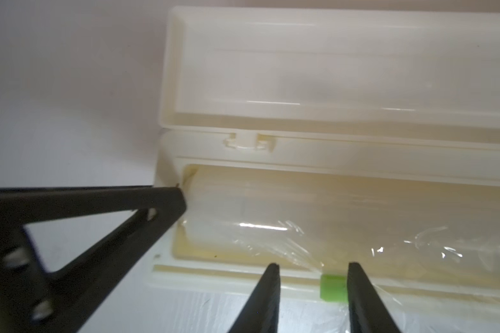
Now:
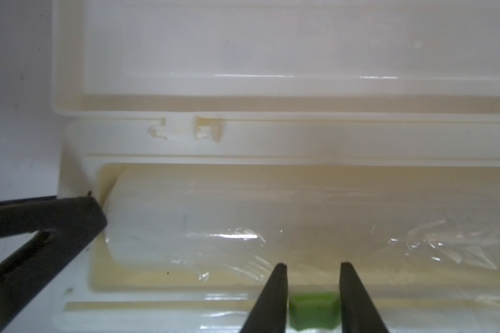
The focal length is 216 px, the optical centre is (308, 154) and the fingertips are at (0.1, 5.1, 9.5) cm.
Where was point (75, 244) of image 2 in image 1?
[168, 221]
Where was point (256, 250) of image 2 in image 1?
[295, 239]
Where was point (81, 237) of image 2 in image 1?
[171, 216]
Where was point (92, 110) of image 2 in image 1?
[182, 125]
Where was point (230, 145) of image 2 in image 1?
[279, 155]
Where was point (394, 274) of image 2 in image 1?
[404, 268]
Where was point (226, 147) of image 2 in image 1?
[276, 157]
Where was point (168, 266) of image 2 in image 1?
[228, 244]
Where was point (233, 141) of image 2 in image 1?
[282, 153]
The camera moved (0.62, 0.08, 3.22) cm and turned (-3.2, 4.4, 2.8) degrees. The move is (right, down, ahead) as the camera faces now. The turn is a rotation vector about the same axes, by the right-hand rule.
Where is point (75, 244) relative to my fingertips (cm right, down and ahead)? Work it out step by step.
In image 1: (168, 221)
Lens distortion: small
Corrected for the turn = (168, 221) rotated by (3.2, -4.4, -2.8) degrees = (149, 219)
Parallax in x = 149 - 75 = 74 px
Pixels from centre = 149 - 308 = -159 px
Depth = (focal length · move right - pixels from centre · move ahead) / parallax = (216 · 0.62 - (-159) · 3.22) / 74 = (133.92 - (-511.98)) / 74 = 645.9 / 74 = 8.7 cm
Right of the camera ≈ -9.5 cm
Down from the camera ≈ 3.4 cm
From the fingertips = (right, down, depth) - fingertips = (-9.5, 3.4, 8.7) - (0.1, 5.1, 9.5) = (-9.6, -1.7, -0.8) cm
Between the fingers? no
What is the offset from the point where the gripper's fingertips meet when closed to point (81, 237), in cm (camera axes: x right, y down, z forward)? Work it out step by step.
In image 1: (171, 216)
Lens distortion: small
Corrected for the turn = (171, 216) rotated by (3.2, -4.4, -2.8) degrees = (152, 213)
Parallax in x = 152 - 81 = 71 px
Pixels from centre = 152 - 308 = -156 px
Depth = (focal length · move right - pixels from centre · move ahead) / parallax = (216 · 0.62 - (-156) · 3.22) / 71 = (133.92 - (-502.32)) / 71 = 636.24 / 71 = 9.0 cm
Right of the camera ≈ -9.5 cm
Down from the camera ≈ 3.2 cm
From the fingertips = (right, down, depth) - fingertips = (-9.5, 3.2, 9.0) - (0.1, 5.1, 9.5) = (-9.6, -1.9, -0.5) cm
Between the fingers? no
